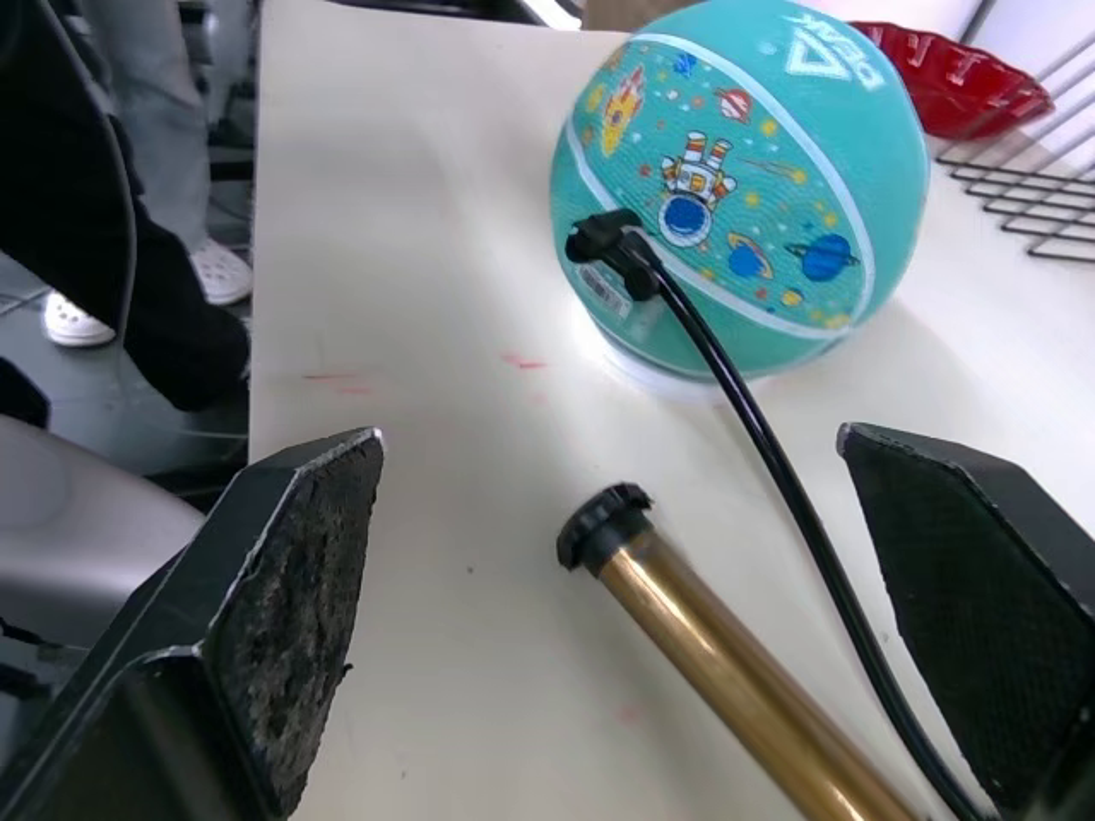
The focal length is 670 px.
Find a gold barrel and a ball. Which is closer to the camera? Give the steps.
Gold barrel: at (808, 756), depth ≈ 21.1 cm
Ball: at (750, 127), depth ≈ 24.6 cm
Depths: 21.1 < 24.6
Closer to the camera: gold barrel
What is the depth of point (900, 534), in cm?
8.5
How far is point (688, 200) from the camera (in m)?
0.26
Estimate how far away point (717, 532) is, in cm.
29.5
